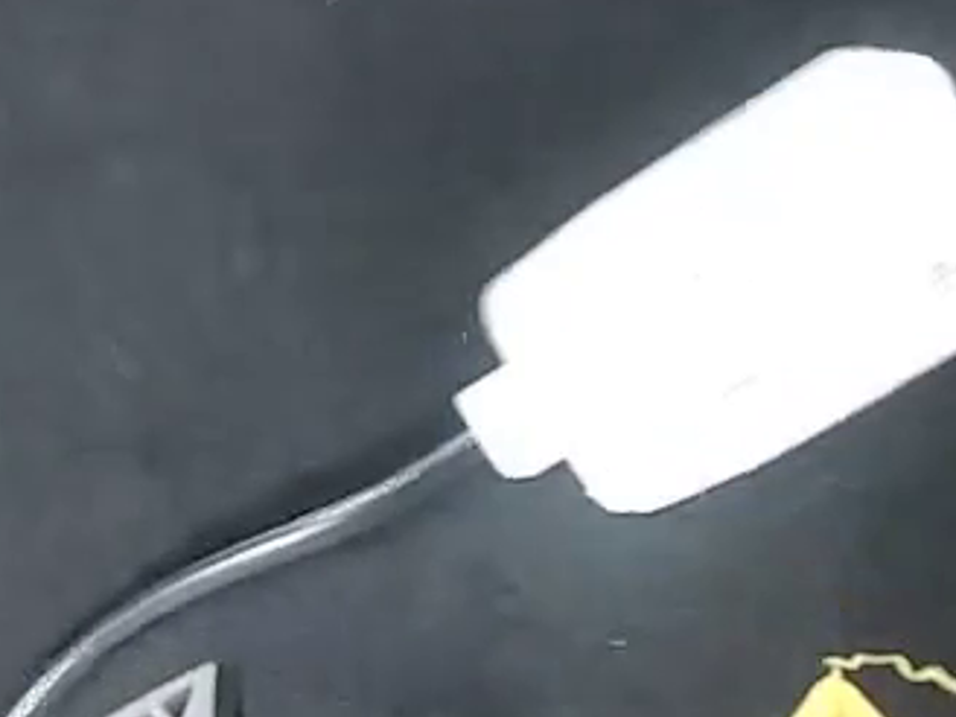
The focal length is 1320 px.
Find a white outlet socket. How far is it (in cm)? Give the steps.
Position in the image: (747, 287)
Endpoints: (657, 161), (812, 435)
Size in the image = sqrt((812 - 657)^2 + (435 - 161)^2) = 315 px
Actual size: about 3.3 cm
Depth = focal length * actual size / size in the image = 1320 * 3.3 / 315 = 13.8 cm
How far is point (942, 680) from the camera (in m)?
0.17
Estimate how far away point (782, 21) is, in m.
0.14
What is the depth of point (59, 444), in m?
0.16
